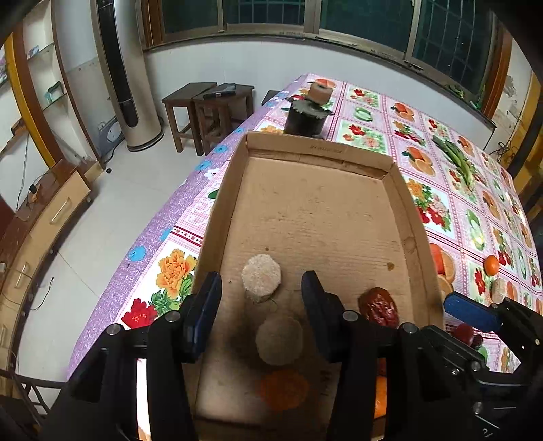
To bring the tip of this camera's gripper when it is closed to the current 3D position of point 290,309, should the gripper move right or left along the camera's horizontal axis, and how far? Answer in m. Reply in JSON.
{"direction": "right", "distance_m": 0.024}

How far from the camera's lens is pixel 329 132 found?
0.335 meters

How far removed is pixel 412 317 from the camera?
0.496 ft

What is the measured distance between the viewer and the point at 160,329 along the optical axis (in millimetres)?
67

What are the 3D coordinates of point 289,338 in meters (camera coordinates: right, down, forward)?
(0.018, 0.074, 0.118)

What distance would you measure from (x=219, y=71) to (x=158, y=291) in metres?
1.599

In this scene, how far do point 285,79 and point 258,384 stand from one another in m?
1.483

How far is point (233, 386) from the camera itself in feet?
0.398

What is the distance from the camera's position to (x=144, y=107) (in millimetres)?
1366

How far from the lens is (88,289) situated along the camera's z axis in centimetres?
85.8

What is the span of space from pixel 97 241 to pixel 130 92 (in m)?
1.150

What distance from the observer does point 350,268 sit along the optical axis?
18.1 cm

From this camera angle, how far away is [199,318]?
0.078 meters

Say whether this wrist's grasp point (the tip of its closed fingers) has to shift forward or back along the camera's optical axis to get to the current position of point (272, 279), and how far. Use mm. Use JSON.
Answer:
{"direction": "forward", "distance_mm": 21}

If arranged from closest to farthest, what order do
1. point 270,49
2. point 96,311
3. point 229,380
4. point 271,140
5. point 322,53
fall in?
point 229,380
point 96,311
point 271,140
point 322,53
point 270,49

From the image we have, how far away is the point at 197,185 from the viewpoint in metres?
0.240

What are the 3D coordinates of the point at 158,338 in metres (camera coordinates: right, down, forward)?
(-0.038, 0.043, 0.062)

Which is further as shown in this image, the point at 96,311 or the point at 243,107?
the point at 243,107

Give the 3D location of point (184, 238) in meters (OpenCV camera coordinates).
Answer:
(-0.075, 0.016, 0.196)

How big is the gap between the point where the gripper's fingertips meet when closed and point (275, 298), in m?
0.044

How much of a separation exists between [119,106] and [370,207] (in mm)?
1845

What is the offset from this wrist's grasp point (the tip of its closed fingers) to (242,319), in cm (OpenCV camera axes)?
(-1.5, 4.2, 2.3)

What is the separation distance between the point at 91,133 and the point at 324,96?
1.976 m

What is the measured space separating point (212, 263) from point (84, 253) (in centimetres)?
138.4

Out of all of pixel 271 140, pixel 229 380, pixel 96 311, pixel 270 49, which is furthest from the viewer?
pixel 270 49

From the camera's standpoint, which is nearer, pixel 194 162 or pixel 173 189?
pixel 173 189

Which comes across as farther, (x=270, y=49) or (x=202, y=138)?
(x=202, y=138)
